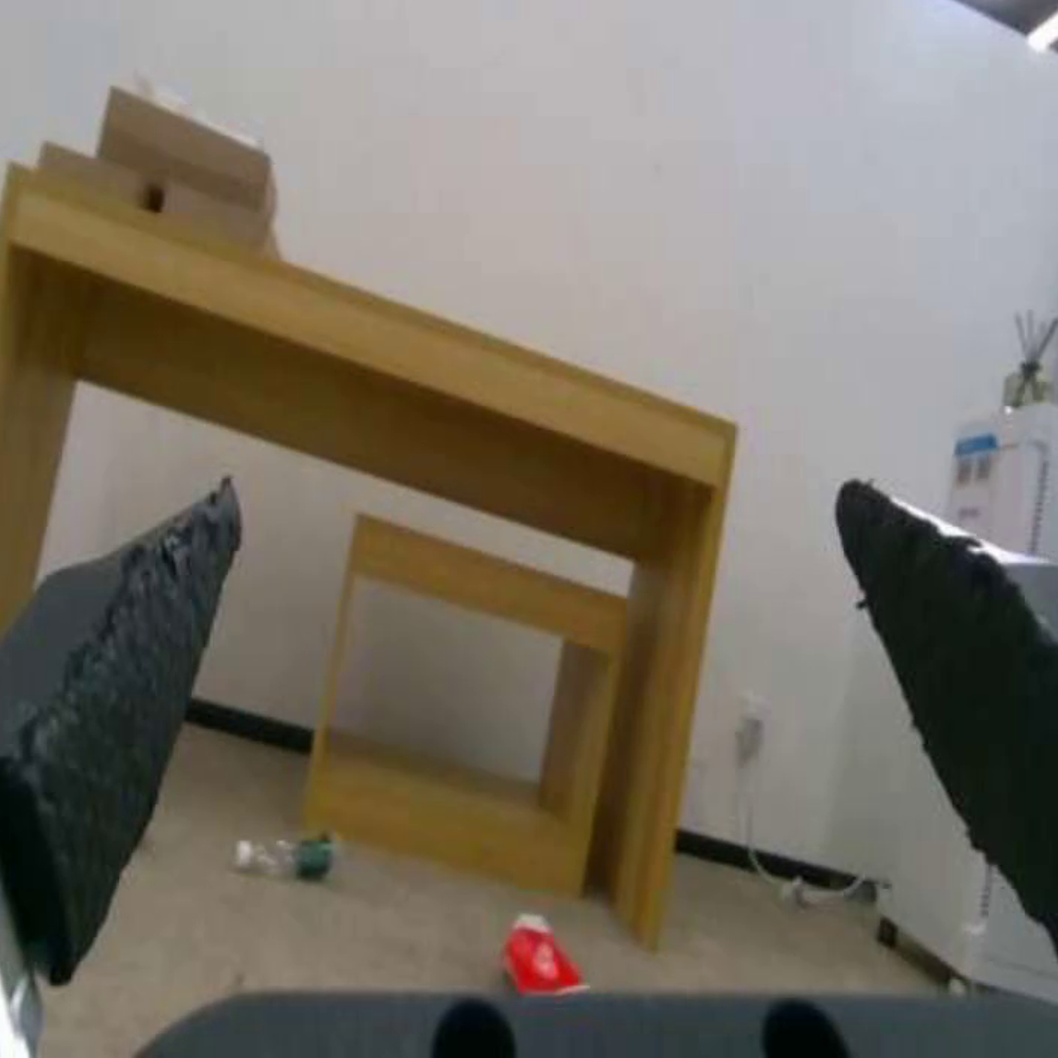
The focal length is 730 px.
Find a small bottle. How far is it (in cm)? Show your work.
Position in the image: (284, 856)
Edges: (234, 859), (334, 859)
Apparent span = 334 − 234 = 100 px
Actual span ≈ 15.5 cm
Distance = focal length × actual span ÷ apparent span = 730 × 15.5 ÷ 100 = 113.2 cm
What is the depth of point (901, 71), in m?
2.137
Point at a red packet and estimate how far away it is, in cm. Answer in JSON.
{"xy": [542, 956], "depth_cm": 105.9}
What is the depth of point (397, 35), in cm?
188.6
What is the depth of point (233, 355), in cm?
151.4
